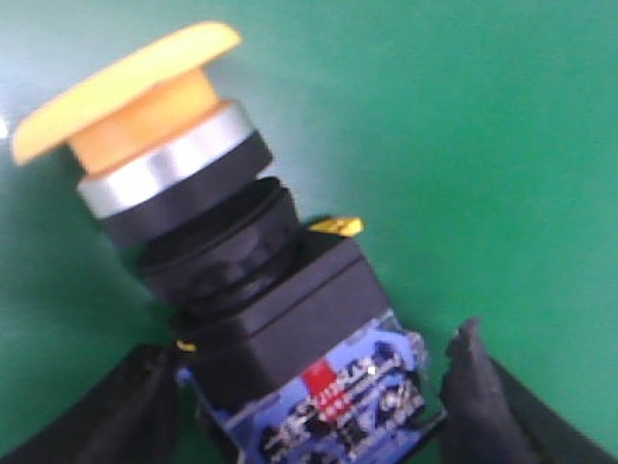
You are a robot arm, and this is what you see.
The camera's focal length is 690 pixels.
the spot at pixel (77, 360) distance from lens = 12.8 cm.
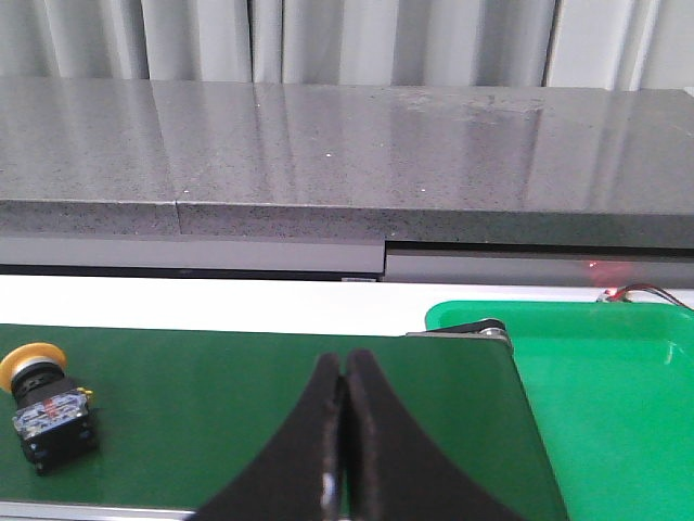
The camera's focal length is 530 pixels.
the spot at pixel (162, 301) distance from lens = 56.7 cm.
